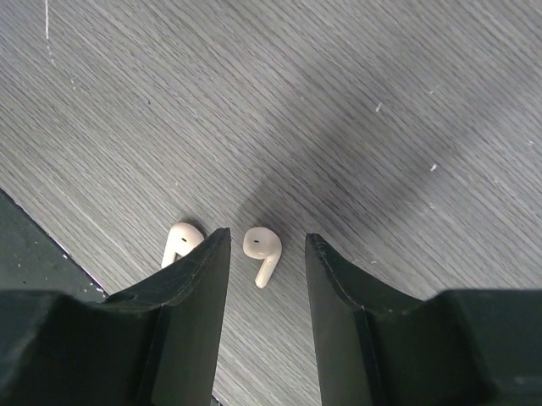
Using depth, how far is the point at (481,205) from the point at (232,150), in mm? Digits only.
112
Find the distance between the point at (232,150) and the camera. Give it in mm. Digits only.
158
The point at (442,101) closer than 220 mm to the lens?
yes
distance camera the point at (481,205)
Give it in mm. Digits only.
139
Estimate how far from the lens the point at (185,155) is. Give it in mm. Digits only.
164
Which of the point at (285,142) or the point at (329,386) is the shorter distance from the camera?
point at (329,386)
Would the point at (337,380) be more than 100 mm from the camera in this shot?
no
Straight-line distance, the point at (185,155) to the point at (337,380), in mm? Digits only.
123
